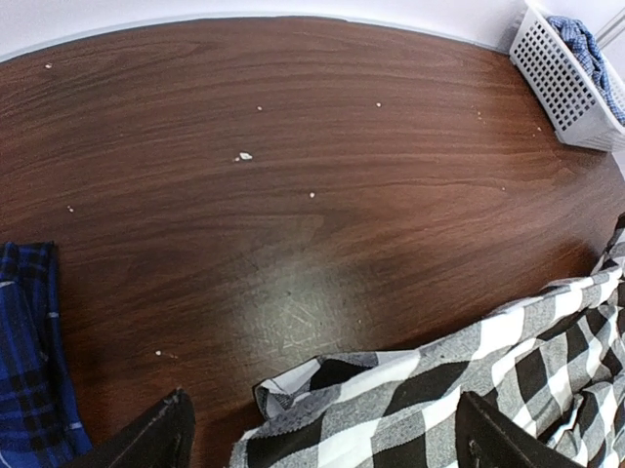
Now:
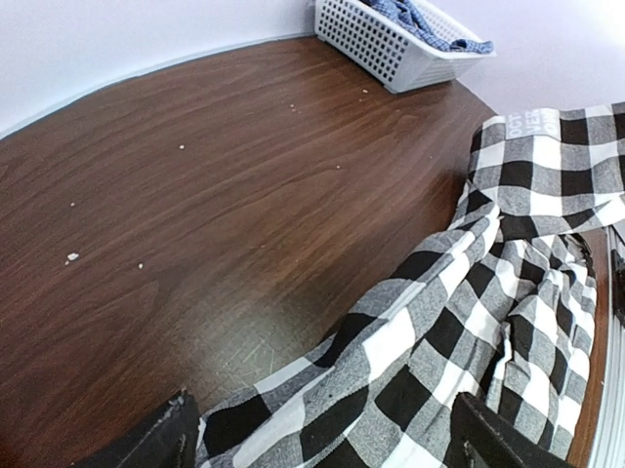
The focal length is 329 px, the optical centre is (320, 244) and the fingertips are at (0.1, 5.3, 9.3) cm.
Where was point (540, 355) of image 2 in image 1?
[592, 438]
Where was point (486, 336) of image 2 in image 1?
[560, 400]
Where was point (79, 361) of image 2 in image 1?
[215, 257]
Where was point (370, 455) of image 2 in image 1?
[433, 458]
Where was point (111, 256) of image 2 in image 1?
[286, 174]
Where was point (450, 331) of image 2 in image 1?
[536, 380]
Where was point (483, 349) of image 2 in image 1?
[553, 409]
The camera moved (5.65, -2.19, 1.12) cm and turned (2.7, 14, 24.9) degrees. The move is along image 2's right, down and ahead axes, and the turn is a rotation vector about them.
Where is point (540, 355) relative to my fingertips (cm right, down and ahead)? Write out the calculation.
Match in image 1: (592, 438)
Lens distortion: too large to triangulate
Depth by eye ≈ 24.9 cm
Right of the camera ≈ 20.6 cm
Down from the camera ≈ 10.4 cm
Offset = (right, down, depth) - fingertips = (20.6, 10.4, 24.9) - (0.1, 5.3, 9.3) = (20.5, 5.1, 15.6) cm
Would closing now pinch that exact spot? no
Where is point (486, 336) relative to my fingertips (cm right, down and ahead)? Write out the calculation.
Match in image 1: (560, 400)
Lens distortion: too large to triangulate
Depth by eye ≈ 26.9 cm
Right of the camera ≈ 15.3 cm
Down from the camera ≈ 8.5 cm
Offset = (right, down, depth) - fingertips = (15.3, 8.5, 26.9) - (0.1, 5.3, 9.3) = (15.2, 3.2, 17.6) cm
Would closing now pinch that exact spot? no
